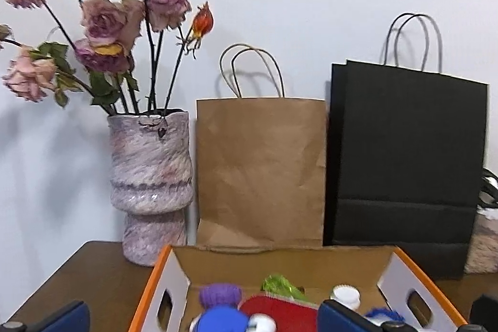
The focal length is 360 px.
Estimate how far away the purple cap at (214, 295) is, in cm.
45.4
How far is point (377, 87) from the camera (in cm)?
43.7
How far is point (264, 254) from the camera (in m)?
0.473
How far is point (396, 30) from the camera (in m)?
0.488
